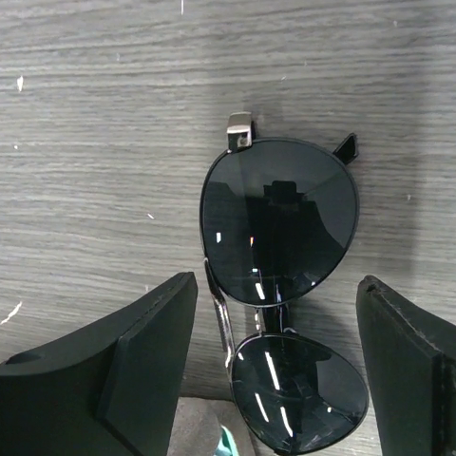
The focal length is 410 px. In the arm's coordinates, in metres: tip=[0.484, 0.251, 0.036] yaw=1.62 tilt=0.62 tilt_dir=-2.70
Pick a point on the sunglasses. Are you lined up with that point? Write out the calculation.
Sunglasses: at (277, 223)
Spot straight below the gripper: (272, 282)
Error right in the image: about 0.002 m
Error up in the image: about 0.023 m
Image right, in the arm's axes = (cos(yaw), sin(yaw)) = (cos(1.62), sin(1.62)) = (-0.049, 0.999)
Image up, in the arm's axes = (-sin(yaw), cos(yaw)) = (-0.999, -0.049)
Move = error right * image right + error up * image up = 0.002 * (-0.049, 0.999) + 0.023 * (-0.999, -0.049) = (-0.023, 0.001) m
Target = tip + move = (0.484, 0.251) + (-0.023, 0.001) = (0.461, 0.252) m
Distance to move = sqrt((-0.023)^2 + 0.001^2) = 0.023 m
Lined up (within 0.02 m)? 0.023 >= 0.02, so no
